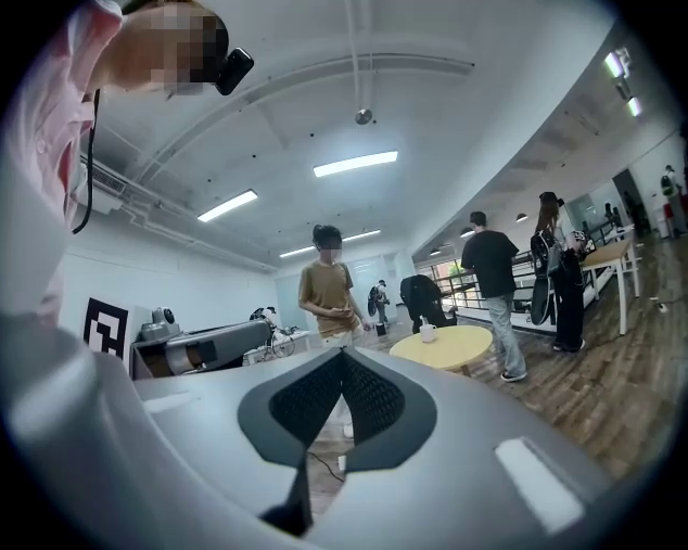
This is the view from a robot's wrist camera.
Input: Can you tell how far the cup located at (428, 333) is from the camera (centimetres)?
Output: Somewhere near 90.8 centimetres.
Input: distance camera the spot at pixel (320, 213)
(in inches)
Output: It's 178.4 inches away.
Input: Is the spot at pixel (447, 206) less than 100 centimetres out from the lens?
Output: nope
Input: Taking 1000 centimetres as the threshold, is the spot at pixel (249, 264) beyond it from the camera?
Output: nope
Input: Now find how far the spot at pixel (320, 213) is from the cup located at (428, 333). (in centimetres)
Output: Somewhere around 437.6 centimetres.
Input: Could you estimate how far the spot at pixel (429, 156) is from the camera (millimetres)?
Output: That's 2752 millimetres.
